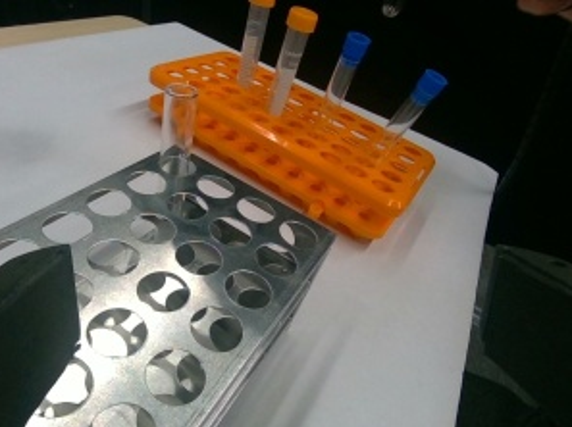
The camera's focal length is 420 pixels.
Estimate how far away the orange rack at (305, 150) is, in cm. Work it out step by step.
Real size ≈ 23.8 cm
Edge pixels: (150, 71), (408, 204)
Size in the image = √((408 - 150)² + (204 - 71)²) = 290 px
Depth = focal length · real size / size in the image = 420 · 23.8 / 290 = 34.5 cm
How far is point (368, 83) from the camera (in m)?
1.176
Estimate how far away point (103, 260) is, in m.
0.153
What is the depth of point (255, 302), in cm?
16.1
